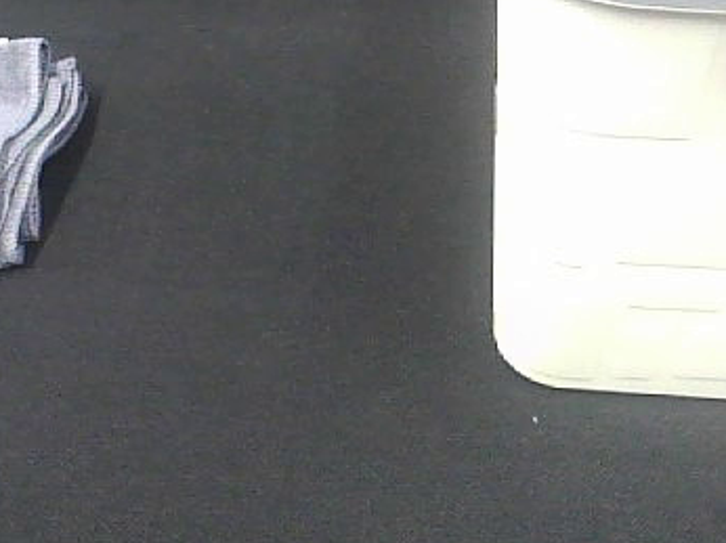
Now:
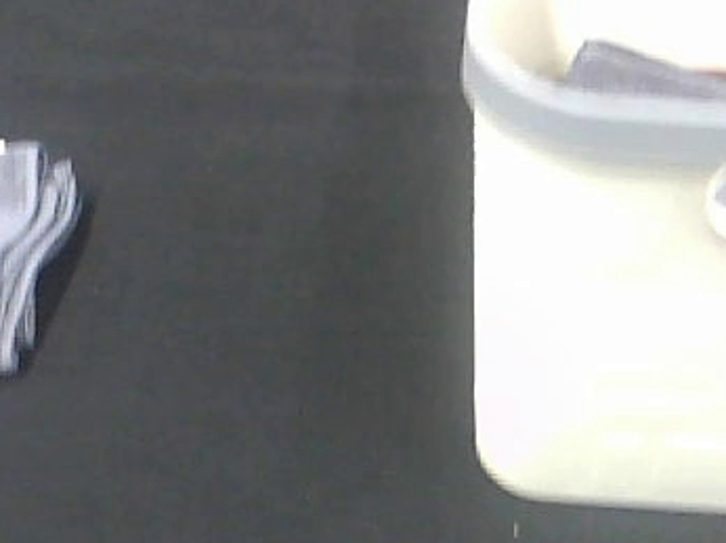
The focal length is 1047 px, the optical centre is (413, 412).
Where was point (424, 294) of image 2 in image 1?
[440, 190]
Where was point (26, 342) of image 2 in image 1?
[31, 234]
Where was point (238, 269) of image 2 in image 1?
[247, 165]
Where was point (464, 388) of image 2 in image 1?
[481, 282]
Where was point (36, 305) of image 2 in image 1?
[41, 197]
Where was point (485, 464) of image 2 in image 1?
[503, 352]
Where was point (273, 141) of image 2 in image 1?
[284, 39]
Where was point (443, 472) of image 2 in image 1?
[459, 364]
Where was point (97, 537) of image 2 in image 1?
[105, 426]
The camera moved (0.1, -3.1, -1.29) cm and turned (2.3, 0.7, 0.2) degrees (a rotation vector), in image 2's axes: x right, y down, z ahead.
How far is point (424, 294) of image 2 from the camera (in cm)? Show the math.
Same point in image 1: (440, 190)
Lens distortion: small
Corrected for the turn = (440, 190) rotated by (-2.3, -0.7, -0.2) degrees = (426, 234)
Parallax in y = 234 − 294 = -60 px
Pixels from centre = 234 − 412 = -178 px
Depth = (focal length × move down − pixels from centre × move ahead) / parallax = (1047 × (-3.1) − (-178) × (-1.29)) / (-60) = (-3245.7 − 229.62) / (-60) = -3475.32 / (-60) = 57.9 cm
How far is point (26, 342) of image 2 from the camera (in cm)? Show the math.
Same point in image 1: (31, 234)
Lens distortion: small
Corrected for the turn = (31, 234) rotated by (-2.3, -0.7, -0.2) degrees = (18, 278)
Parallax in y = 278 − 342 = -64 px
Pixels from centre = 278 − 412 = -134 px
Depth = (focal length × move down − pixels from centre × move ahead) / parallax = (1047 × (-3.1) − (-134) × (-1.29)) / (-64) = (-3245.7 − 172.86) / (-64) = -3418.56 / (-64) = 53.4 cm
